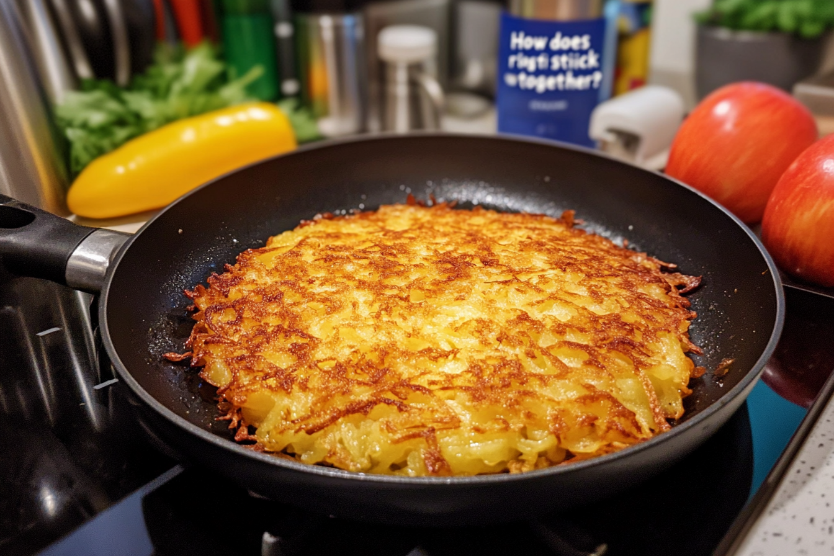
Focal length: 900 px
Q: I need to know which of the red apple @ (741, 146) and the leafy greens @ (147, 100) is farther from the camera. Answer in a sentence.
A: Between the red apple @ (741, 146) and the leafy greens @ (147, 100), the greater distance from the camera belongs to the leafy greens.
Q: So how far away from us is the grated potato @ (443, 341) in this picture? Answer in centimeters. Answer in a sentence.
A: The camera is separated from the grated potato @ (443, 341) by 39.4 cm.
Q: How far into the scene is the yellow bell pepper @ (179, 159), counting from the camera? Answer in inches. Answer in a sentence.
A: Looking through the camera, the yellow bell pepper @ (179, 159) is about 22.2 in away.
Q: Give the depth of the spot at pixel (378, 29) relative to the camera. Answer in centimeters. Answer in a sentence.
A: Looking through the camera, the spot at pixel (378, 29) is about 79.3 cm away.
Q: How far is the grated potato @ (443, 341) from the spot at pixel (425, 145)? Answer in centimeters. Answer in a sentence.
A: The spot at pixel (425, 145) lies at a distance from the grated potato @ (443, 341) of about 18.0 cm.
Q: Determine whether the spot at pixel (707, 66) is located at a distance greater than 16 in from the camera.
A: Yes.
